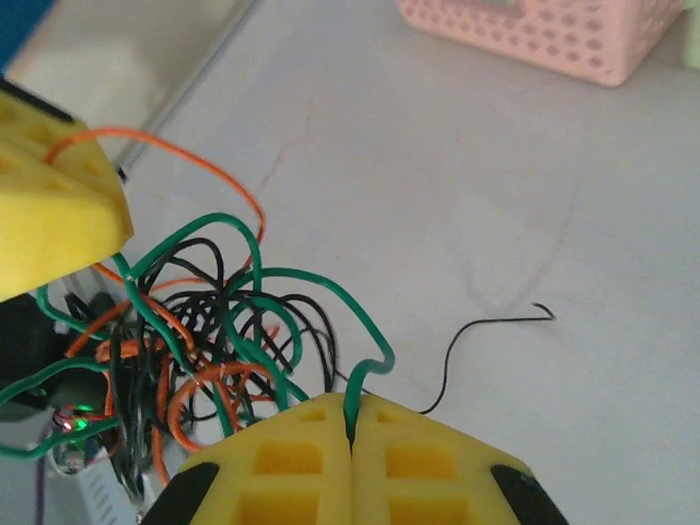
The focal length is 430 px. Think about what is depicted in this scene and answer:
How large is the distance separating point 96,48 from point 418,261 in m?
0.489

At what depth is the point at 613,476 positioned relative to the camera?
0.694 ft

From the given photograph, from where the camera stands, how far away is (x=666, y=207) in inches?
9.39

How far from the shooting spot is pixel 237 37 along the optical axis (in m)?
0.509

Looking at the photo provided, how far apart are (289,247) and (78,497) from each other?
30.1 cm

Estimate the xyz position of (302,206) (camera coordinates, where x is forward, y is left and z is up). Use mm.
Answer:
(370, 39, 49)

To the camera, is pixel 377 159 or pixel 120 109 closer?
pixel 377 159

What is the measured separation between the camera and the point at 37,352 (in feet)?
1.034

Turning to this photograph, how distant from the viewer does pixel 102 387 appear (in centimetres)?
36.7

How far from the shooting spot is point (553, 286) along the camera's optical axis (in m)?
0.253

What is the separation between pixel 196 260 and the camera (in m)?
0.413

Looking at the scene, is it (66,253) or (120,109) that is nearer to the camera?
(66,253)

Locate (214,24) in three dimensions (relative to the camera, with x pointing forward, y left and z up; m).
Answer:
(0.586, 0.183, 0.328)

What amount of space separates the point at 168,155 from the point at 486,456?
0.511 m

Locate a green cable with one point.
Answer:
(328, 287)

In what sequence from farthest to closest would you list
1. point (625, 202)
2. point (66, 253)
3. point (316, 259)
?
1. point (316, 259)
2. point (625, 202)
3. point (66, 253)

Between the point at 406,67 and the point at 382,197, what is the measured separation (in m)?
0.123

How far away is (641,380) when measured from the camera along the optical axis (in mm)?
219
